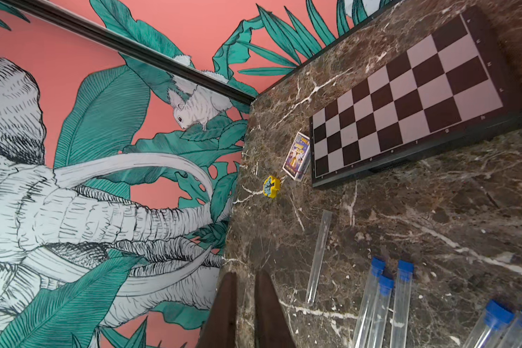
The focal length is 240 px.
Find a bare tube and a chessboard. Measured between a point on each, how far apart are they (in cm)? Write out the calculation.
Bare tube: at (326, 216), depth ≈ 41.7 cm
Chessboard: at (442, 99), depth ≈ 27.9 cm
Offset across the image ≈ 19.0 cm
Depth offset = 41.7 − 27.9 = 13.8 cm
Straight-line distance = √(offset across the image² + depth offset²) = √(19.0² + 13.8²) = 23.5 cm
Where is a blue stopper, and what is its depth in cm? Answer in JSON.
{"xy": [499, 317], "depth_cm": 20.9}
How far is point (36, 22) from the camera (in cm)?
67.0
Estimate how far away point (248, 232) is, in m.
0.651
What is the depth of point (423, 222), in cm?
28.8
